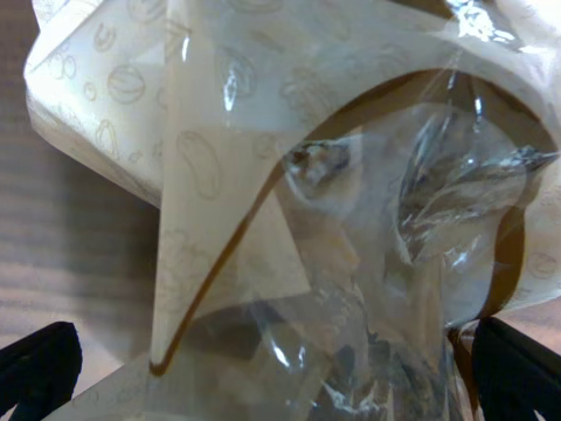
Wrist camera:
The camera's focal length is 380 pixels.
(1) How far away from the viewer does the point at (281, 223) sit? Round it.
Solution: Around 9 cm
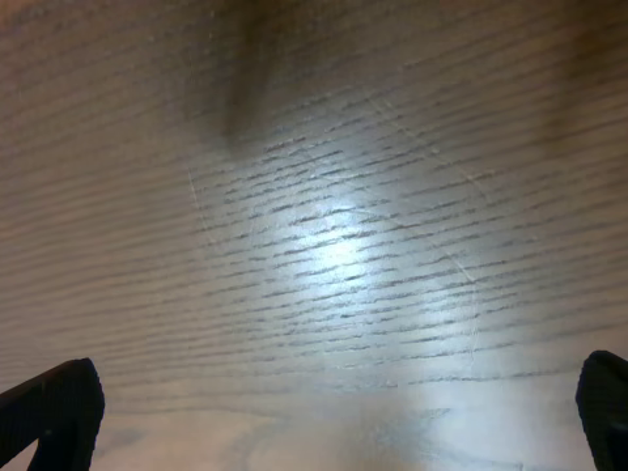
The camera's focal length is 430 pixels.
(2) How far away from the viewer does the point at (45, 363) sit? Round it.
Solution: Around 22 cm
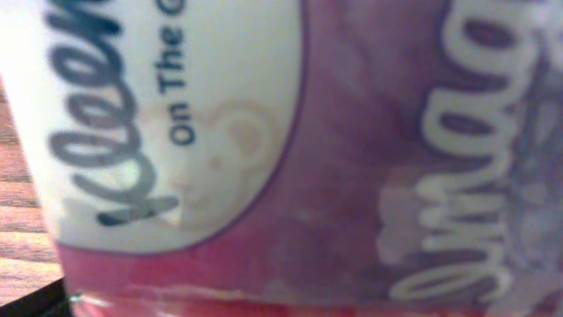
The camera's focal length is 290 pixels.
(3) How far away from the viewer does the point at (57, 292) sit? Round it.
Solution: Around 6 cm
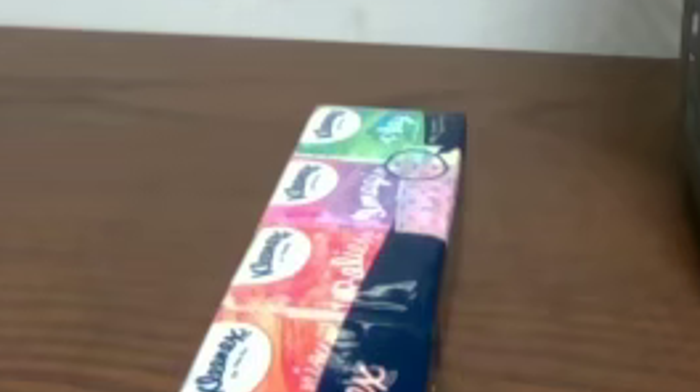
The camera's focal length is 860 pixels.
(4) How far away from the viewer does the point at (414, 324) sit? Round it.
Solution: Around 28 cm
